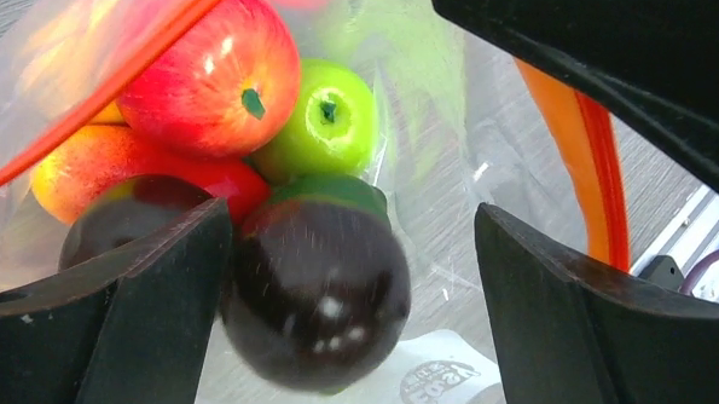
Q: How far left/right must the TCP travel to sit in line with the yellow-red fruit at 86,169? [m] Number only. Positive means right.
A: -0.109
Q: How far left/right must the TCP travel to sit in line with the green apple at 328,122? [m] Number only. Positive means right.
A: -0.013
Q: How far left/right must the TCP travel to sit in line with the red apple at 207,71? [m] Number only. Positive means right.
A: -0.053
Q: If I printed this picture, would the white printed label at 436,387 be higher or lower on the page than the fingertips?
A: lower
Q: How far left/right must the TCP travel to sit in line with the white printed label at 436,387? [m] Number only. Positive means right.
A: 0.056
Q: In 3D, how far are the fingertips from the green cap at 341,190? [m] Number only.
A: 0.033
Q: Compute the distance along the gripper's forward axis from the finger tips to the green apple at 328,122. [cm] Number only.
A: 8.1
